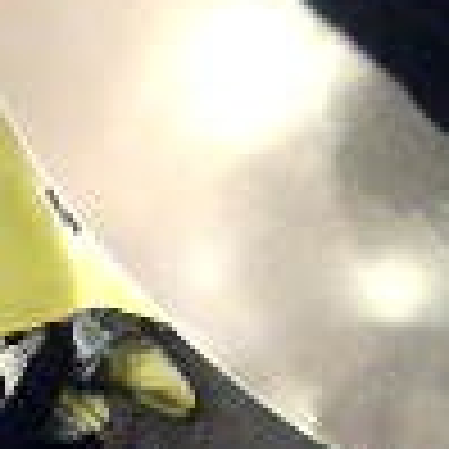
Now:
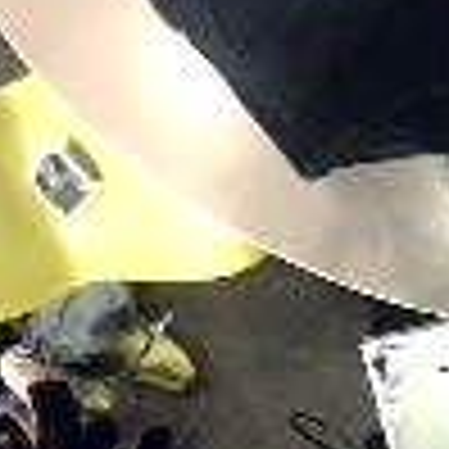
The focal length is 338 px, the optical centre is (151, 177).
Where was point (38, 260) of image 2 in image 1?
[41, 276]
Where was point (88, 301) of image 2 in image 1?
[94, 319]
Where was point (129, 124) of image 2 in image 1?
[92, 188]
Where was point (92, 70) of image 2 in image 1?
[55, 108]
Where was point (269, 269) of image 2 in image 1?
hidden
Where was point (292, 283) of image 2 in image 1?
hidden
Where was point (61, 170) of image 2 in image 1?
hidden
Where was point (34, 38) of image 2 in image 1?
out of view
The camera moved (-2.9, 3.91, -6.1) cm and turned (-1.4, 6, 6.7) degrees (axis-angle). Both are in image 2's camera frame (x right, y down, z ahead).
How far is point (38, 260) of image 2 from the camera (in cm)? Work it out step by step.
Match in image 1: (41, 276)
Lens distortion: too large to triangulate
Depth by eye ≈ 74.1 cm
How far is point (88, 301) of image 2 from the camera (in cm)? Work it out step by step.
Match in image 1: (94, 319)
Lens distortion: too large to triangulate
Depth by eye ≈ 116.6 cm
